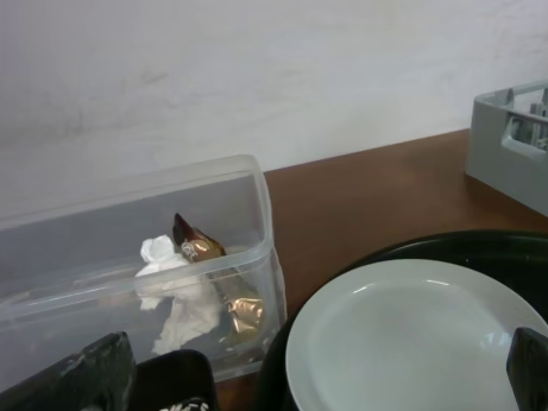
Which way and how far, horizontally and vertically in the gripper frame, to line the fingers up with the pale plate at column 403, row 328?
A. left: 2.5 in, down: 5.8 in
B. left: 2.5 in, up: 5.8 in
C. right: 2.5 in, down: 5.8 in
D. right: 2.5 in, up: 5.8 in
C.
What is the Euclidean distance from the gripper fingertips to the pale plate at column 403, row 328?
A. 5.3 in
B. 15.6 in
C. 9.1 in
C.
